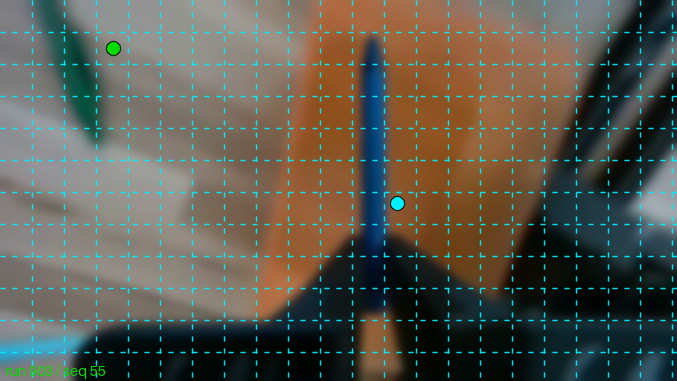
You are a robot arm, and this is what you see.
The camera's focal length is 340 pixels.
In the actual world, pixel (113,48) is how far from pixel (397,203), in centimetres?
It comes to 18.6 centimetres.
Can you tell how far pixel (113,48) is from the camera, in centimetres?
I'd estimate 18.0 centimetres.
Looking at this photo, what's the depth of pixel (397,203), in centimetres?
Roughly 23.0 centimetres.
